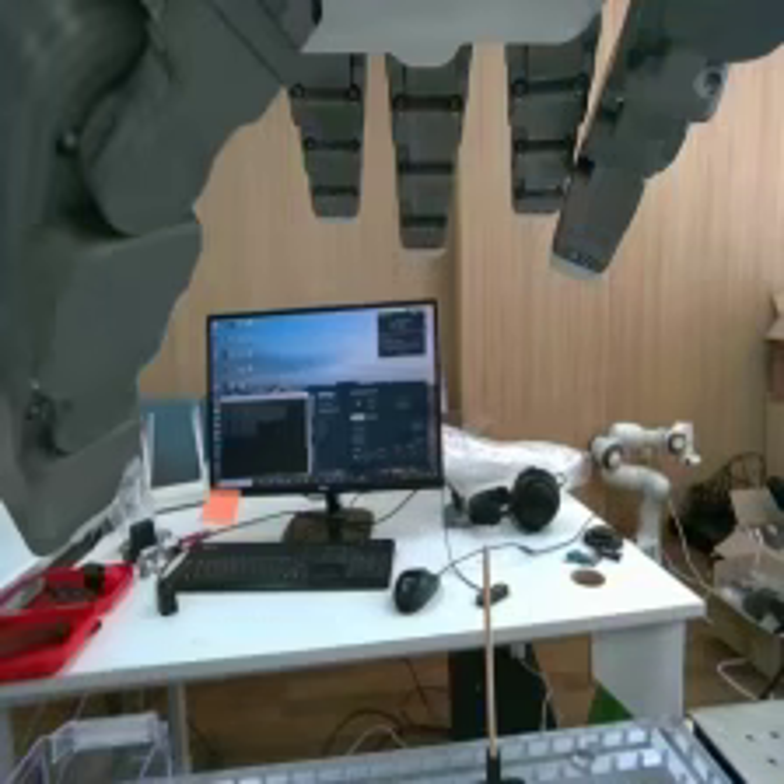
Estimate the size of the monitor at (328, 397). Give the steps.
Actual size: about 54.0 cm
Edge pixels: (208, 397), (439, 397)
Size in pixels = 439 - 208 = 231 px
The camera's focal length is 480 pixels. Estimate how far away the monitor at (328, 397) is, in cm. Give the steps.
Distance = focal length * actual size / size in pixels = 480 * 54.0 / 231 = 112.2 cm
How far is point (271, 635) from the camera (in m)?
0.767
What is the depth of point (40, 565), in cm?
107.5
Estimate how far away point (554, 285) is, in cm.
270.0
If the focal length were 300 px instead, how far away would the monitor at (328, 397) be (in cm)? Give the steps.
Distance = focal length * actual size / size in pixels = 300 * 54.0 / 231 = 70.1 cm
